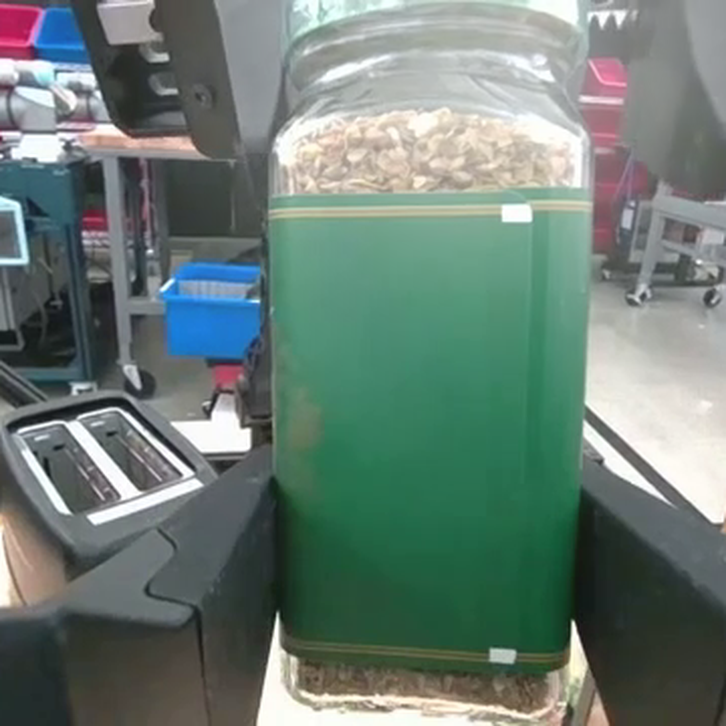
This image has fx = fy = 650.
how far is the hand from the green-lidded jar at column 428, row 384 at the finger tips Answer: About 3.1 centimetres from the green-lidded jar at column 428, row 384.
